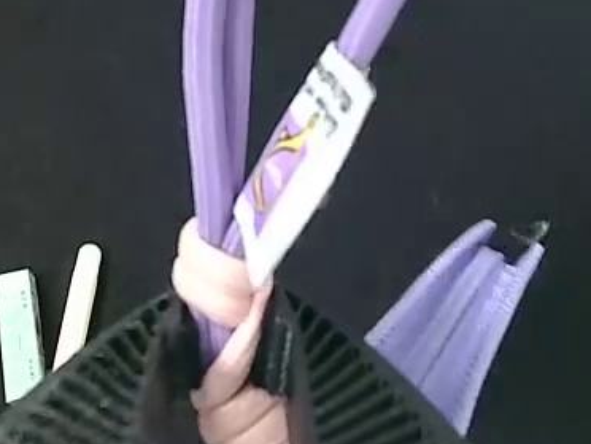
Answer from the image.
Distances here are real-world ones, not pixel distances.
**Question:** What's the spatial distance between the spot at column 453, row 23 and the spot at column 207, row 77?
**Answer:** roughly 32.3 cm

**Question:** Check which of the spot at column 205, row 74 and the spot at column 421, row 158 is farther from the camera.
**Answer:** The spot at column 421, row 158 is further away.

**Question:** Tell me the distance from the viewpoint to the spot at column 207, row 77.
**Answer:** Maybe 10.9 cm.

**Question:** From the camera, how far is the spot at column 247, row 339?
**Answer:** The spot at column 247, row 339 sits about 12.4 cm away.

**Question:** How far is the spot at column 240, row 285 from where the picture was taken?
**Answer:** Roughly 12.0 cm from the viewpoint.

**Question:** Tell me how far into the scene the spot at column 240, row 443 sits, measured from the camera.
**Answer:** About 13.1 cm.

